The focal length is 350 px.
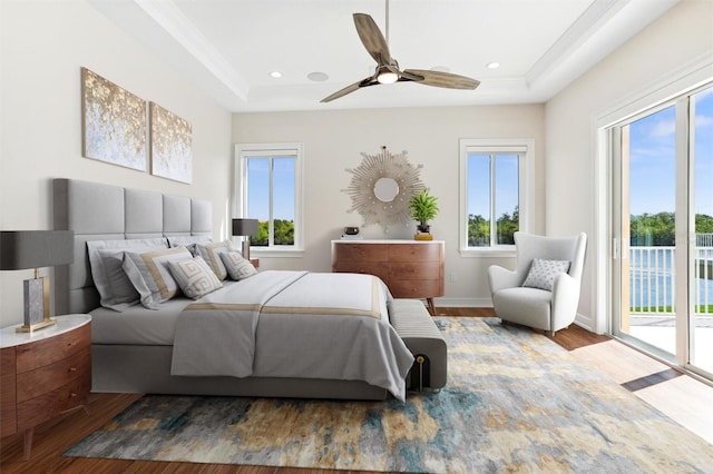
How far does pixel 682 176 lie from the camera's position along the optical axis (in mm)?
2619

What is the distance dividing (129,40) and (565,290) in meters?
4.52

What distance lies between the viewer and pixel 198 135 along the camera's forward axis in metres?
4.05

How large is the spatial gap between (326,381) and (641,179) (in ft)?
10.9

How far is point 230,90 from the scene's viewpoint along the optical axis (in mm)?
4102

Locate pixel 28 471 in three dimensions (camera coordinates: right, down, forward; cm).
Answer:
(-143, 102, 151)

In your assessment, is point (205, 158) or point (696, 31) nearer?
point (696, 31)

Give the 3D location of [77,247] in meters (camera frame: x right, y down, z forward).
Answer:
(-1.82, 0.07, 2.25)

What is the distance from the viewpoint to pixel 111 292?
90.5 inches

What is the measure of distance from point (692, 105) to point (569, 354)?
2.13 meters

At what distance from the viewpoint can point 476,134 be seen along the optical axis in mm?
4684

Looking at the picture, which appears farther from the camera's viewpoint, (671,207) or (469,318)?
(469,318)

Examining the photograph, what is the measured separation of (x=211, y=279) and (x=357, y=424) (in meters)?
1.48

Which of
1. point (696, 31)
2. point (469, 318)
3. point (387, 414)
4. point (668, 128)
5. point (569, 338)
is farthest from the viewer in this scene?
point (469, 318)

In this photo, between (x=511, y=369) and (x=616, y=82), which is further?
(x=616, y=82)

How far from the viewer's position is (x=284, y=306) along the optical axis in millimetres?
2088

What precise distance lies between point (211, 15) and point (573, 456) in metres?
3.87

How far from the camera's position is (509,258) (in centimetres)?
470

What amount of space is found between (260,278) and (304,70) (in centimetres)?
248

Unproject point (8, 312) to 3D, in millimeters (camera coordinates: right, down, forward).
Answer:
(-2005, 433, 1987)

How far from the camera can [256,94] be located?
14.8 feet

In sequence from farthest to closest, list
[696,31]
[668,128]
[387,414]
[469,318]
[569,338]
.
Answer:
1. [469,318]
2. [569,338]
3. [668,128]
4. [696,31]
5. [387,414]

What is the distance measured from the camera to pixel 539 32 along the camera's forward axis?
3.21m
